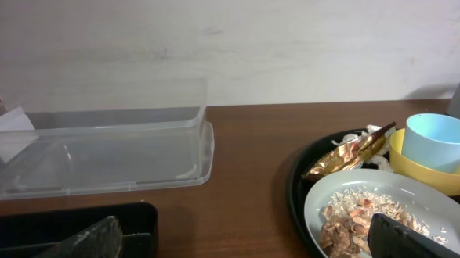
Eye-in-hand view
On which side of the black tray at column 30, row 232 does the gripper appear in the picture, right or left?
right

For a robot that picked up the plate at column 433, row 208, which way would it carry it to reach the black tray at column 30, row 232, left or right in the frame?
left

